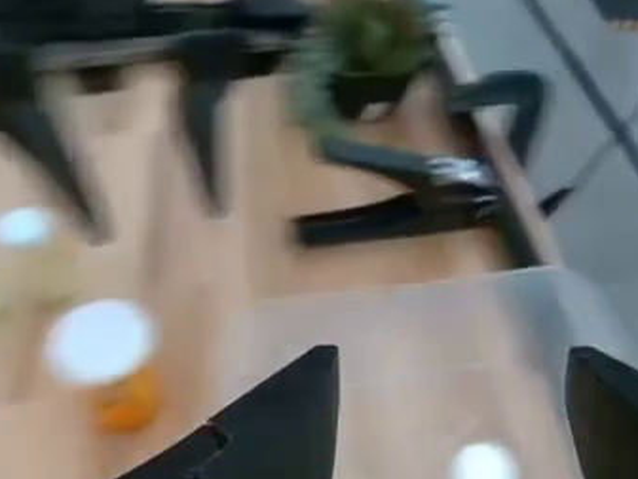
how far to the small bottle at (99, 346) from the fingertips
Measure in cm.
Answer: roughly 23.8 cm
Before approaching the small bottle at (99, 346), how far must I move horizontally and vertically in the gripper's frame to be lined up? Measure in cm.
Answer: Go 15.5 cm to the left and 8.3 cm down.
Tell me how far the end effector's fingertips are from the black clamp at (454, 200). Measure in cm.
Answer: I estimate 33.3 cm.
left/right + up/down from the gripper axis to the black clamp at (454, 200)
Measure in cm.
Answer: Aligning the claw with the black clamp at (454, 200) in gripper coordinates takes 2.4 cm to the right and 5.5 cm down.
